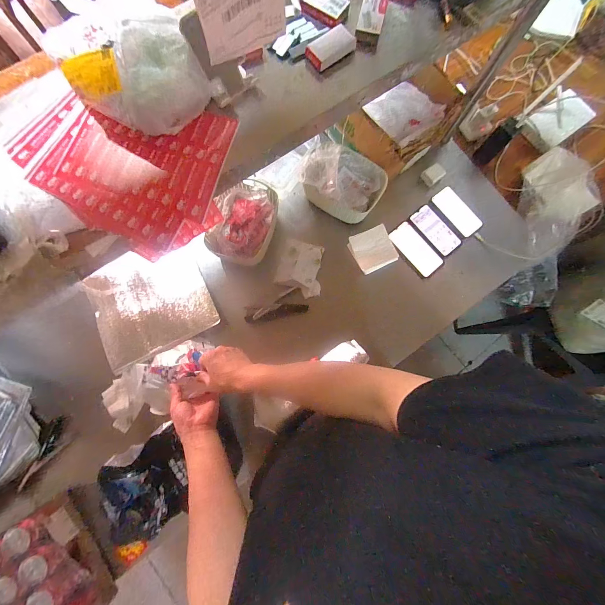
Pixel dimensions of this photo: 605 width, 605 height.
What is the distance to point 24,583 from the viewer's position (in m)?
0.565

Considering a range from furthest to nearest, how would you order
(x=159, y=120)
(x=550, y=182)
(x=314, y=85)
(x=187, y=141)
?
(x=550, y=182) → (x=314, y=85) → (x=187, y=141) → (x=159, y=120)

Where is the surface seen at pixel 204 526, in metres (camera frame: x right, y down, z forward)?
(-0.145, 0.329, 0.427)

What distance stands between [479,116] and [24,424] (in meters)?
1.432

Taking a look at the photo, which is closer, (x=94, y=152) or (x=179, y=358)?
(x=94, y=152)

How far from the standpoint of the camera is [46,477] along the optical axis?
2.333 ft

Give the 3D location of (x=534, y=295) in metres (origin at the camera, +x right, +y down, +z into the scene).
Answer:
(0.778, -0.024, 0.974)

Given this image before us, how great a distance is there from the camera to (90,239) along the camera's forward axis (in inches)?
14.99

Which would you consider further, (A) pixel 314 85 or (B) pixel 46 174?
(A) pixel 314 85

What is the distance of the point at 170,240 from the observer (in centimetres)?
40.2

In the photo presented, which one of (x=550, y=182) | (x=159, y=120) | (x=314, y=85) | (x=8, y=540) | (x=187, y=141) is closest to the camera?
(x=159, y=120)

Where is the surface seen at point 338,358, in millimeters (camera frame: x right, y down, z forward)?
(79, 122, 632)

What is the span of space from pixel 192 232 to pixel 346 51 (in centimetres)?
35.7

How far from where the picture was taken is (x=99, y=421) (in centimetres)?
83.4

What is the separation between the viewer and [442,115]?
2.415 feet

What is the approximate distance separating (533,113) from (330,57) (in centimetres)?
79.4

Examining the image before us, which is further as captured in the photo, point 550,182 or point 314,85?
point 550,182

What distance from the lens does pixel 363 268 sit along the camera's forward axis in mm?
774

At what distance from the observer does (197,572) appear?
39.2 cm

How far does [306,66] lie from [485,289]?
0.720m

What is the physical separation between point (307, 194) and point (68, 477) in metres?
0.981

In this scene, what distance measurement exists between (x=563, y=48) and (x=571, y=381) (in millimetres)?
1196

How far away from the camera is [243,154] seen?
0.418m
